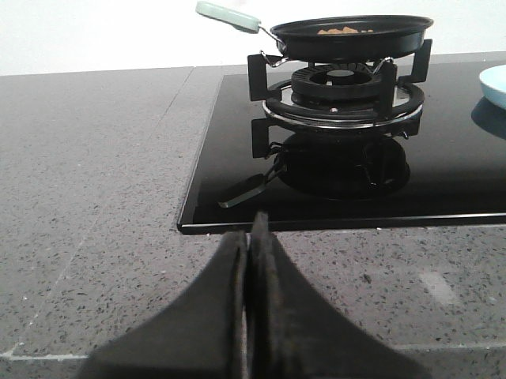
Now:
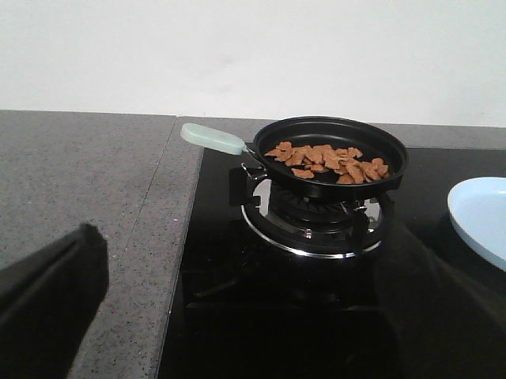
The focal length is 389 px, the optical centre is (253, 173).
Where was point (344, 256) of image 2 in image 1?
[374, 125]
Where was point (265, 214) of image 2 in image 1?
[288, 104]
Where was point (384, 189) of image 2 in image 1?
[410, 40]
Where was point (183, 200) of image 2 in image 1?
[204, 110]
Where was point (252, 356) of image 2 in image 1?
[282, 187]
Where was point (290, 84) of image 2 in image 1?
hidden
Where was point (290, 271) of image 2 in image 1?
[317, 138]
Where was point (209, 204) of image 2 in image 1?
[230, 110]
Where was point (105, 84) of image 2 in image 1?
[124, 38]
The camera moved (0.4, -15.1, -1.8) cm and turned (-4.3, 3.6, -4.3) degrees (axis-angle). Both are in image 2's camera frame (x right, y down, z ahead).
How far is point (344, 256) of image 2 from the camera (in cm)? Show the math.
Same point in image 1: (374, 125)
Lens distortion: small
With the camera's turn undone = (374, 125) rotated by (4.3, -3.6, 4.3) degrees = (353, 104)
Disparity in y = 104 - 256 = -152 px
Pixels from centre = 104 - 173 = -69 px
Depth = (focal length * move down - pixels from centre * move ahead) / disparity = (389 * (-15.1) - (-69) * (-1.8)) / (-152) = (-5873.9 - 124.2) / (-152) = -5998.1 / (-152) = 39.5 cm
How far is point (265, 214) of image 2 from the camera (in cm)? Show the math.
Same point in image 1: (288, 104)
Lens distortion: small
With the camera's turn undone = (288, 104) rotated by (4.3, -3.6, 4.3) degrees = (270, 76)
Disparity in y = 76 - 214 = -138 px
Pixels from centre = 76 - 173 = -97 px
Depth = (focal length * move down - pixels from centre * move ahead) / disparity = (389 * (-15.1) - (-97) * (-1.8)) / (-138) = (-5873.9 - 174.6) / (-138) = -6048.5 / (-138) = 43.8 cm
